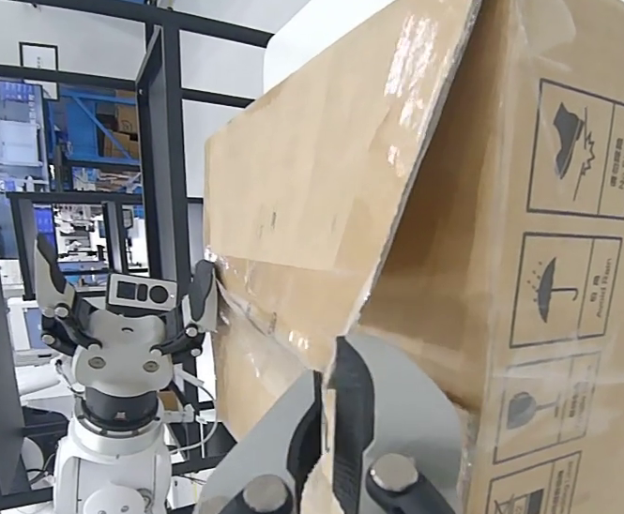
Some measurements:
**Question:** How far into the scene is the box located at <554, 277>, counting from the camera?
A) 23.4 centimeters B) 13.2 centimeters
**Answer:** B

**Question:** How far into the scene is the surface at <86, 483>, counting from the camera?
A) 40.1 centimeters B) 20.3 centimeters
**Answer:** A

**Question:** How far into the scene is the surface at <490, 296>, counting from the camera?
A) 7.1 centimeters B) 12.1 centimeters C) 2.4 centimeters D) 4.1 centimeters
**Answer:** B

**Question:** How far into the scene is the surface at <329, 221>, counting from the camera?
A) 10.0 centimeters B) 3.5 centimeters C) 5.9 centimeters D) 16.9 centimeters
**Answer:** D

